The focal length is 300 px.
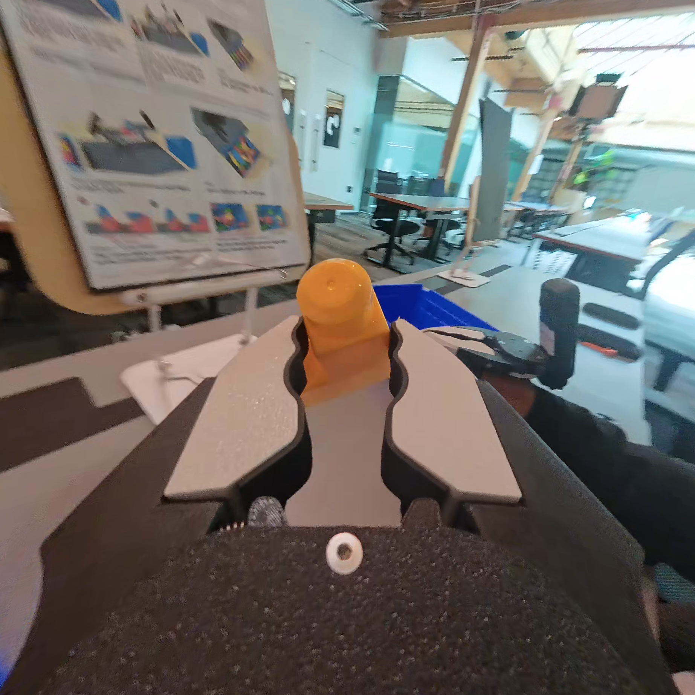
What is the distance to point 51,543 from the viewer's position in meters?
0.27

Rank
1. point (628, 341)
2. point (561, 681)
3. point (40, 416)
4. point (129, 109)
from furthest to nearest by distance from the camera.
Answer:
point (628, 341) > point (40, 416) > point (129, 109) > point (561, 681)

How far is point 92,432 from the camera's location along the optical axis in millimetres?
376

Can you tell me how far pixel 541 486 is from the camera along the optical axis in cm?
6.4

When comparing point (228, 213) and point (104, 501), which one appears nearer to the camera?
point (104, 501)

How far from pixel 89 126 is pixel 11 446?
35.3 cm

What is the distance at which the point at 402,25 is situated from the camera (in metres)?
4.82

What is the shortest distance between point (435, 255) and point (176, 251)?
4480mm

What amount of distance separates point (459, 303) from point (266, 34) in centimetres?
81.1

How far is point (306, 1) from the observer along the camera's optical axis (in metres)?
4.07

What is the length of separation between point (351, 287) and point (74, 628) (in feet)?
0.31

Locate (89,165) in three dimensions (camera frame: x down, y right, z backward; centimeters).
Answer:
(-18.2, -25.4, -30.1)

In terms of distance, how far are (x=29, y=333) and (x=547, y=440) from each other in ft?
7.55

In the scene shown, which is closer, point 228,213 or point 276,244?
point 228,213

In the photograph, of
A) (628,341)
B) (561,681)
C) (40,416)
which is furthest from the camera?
(628,341)

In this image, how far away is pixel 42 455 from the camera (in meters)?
0.34

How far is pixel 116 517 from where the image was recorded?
0.189ft

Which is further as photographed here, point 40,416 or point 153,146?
point 40,416

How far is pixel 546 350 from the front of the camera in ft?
1.14

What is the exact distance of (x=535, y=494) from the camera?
63 millimetres

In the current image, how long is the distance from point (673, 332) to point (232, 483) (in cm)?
450.6

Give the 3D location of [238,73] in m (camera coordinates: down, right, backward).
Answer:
(-0.356, -0.139, -0.389)

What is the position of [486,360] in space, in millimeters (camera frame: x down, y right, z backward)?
(13, 152, -327)
